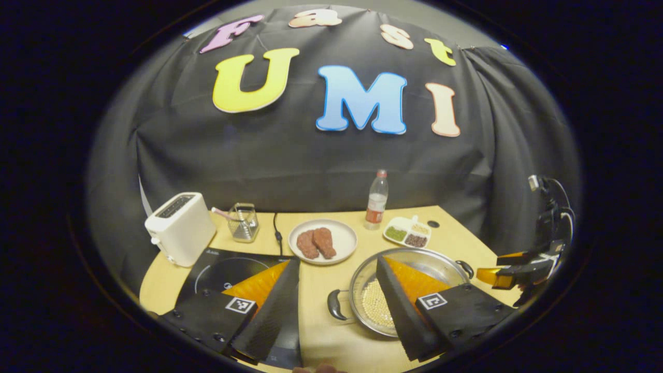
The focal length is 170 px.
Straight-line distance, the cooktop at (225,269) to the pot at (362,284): 32.2 centimetres.
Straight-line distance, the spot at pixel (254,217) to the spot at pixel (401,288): 52.8 centimetres.
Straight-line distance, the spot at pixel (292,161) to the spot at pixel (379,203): 34.4 centimetres.
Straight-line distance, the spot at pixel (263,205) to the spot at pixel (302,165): 25.4 centimetres.
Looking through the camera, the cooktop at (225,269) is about 29.1 centimetres away.
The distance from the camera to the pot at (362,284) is 30.4 centimetres.
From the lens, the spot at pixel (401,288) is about 8.7 centimetres away.
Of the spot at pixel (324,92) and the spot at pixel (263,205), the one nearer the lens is the spot at pixel (324,92).
